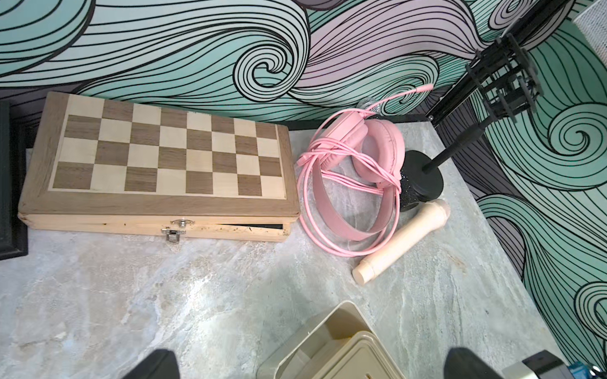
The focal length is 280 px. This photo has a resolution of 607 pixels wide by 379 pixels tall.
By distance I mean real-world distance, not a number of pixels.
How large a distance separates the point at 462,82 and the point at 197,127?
578mm

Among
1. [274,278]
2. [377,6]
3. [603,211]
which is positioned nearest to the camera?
[274,278]

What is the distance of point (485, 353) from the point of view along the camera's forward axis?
0.434m

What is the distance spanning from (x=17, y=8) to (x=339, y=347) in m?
0.430

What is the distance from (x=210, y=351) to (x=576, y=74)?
2.333ft

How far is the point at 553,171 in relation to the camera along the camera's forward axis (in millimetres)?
533

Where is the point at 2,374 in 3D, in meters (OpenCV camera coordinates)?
(-0.267, 0.155, 0.246)

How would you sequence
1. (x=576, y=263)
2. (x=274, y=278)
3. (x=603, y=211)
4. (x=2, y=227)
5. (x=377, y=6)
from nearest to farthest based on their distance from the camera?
(x=2, y=227) → (x=274, y=278) → (x=377, y=6) → (x=603, y=211) → (x=576, y=263)

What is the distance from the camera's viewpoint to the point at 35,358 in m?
0.258

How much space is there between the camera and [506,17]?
20.59 inches

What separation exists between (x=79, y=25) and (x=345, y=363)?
41.7cm

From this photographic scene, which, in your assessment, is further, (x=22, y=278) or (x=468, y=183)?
(x=468, y=183)

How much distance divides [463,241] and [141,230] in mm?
543

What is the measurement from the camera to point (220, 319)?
326mm

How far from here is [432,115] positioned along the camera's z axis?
0.699 meters

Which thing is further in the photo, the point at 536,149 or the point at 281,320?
the point at 536,149

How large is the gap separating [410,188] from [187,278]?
0.386 meters

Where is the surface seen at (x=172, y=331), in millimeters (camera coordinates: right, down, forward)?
(-144, 148, 304)

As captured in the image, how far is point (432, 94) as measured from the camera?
657 millimetres

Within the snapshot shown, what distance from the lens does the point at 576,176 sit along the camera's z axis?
0.504m

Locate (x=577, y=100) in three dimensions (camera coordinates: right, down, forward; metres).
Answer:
(0.489, -0.147, 0.493)

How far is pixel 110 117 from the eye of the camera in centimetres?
33.9

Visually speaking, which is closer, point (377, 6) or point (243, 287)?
point (243, 287)
